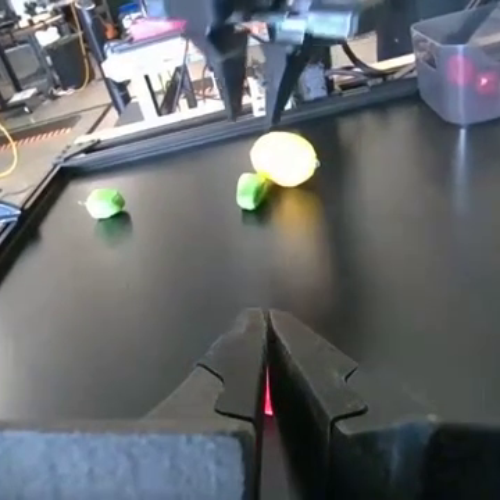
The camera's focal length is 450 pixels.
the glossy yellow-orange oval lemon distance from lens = 422 millimeters
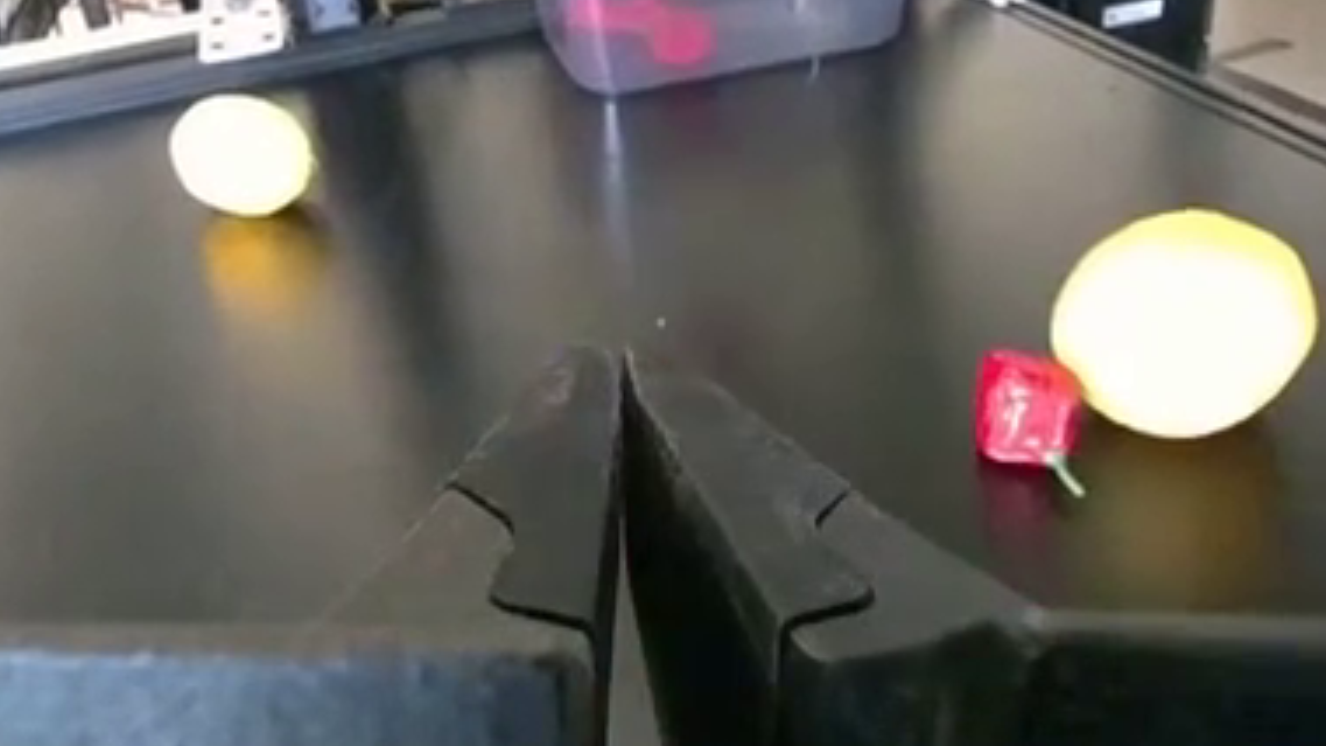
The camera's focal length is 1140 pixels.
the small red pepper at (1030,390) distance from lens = 304 millimeters
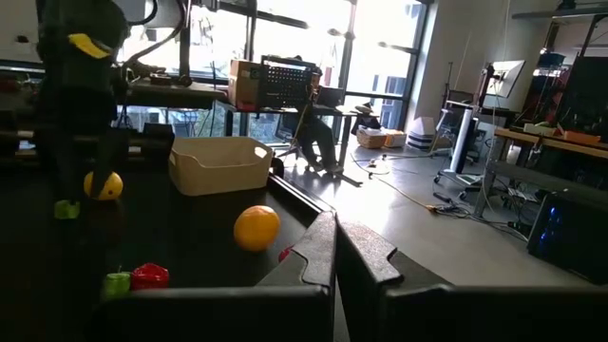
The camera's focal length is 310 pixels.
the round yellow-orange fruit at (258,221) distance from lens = 402 millimeters
